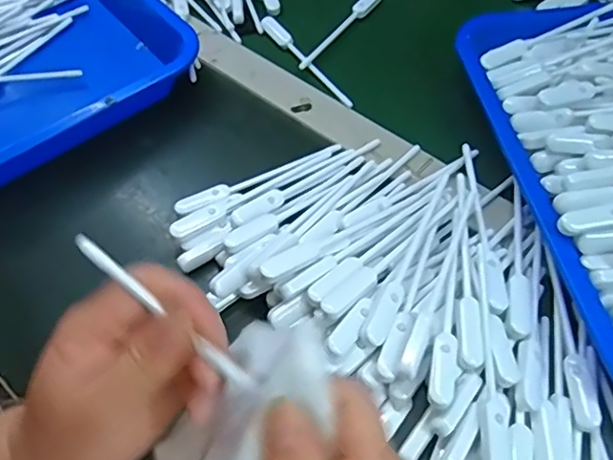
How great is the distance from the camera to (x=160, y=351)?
235 millimetres

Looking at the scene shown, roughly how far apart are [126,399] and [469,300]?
216 mm

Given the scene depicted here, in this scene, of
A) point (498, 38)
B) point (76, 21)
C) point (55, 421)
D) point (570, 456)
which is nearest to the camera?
point (55, 421)

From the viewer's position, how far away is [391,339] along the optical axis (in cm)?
34.8

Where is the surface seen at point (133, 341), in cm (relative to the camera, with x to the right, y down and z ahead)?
(-7.0, 4.5, 23.6)

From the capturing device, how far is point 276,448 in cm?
22.5

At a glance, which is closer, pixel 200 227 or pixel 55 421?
pixel 55 421

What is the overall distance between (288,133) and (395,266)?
0.171 meters

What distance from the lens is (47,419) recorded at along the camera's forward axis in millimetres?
235

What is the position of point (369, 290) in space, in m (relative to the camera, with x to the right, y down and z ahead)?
(0.040, 0.039, 0.367)

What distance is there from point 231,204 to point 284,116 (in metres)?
0.111

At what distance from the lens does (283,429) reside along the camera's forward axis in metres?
0.224

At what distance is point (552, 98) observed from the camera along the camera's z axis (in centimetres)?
42.3

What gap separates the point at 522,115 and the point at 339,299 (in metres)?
0.205

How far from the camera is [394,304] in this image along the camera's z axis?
0.356 metres

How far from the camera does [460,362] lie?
0.343 m

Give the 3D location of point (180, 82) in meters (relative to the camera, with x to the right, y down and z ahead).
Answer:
(-0.113, -0.133, 0.516)

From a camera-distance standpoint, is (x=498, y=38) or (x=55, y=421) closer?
(x=55, y=421)

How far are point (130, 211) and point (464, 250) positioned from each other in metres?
0.252

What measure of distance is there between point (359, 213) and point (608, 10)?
1.011 feet

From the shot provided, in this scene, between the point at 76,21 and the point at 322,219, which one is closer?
the point at 322,219

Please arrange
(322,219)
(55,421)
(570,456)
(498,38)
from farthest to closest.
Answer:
(498,38) → (322,219) → (570,456) → (55,421)

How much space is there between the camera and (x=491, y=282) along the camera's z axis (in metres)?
0.373
